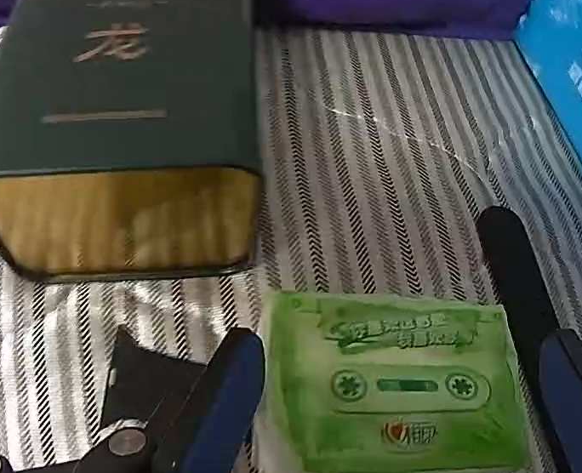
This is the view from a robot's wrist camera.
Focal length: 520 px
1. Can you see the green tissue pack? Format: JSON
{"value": true}
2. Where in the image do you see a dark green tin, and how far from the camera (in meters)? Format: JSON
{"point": [122, 99], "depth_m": 0.12}
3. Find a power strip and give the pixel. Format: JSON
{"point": null}
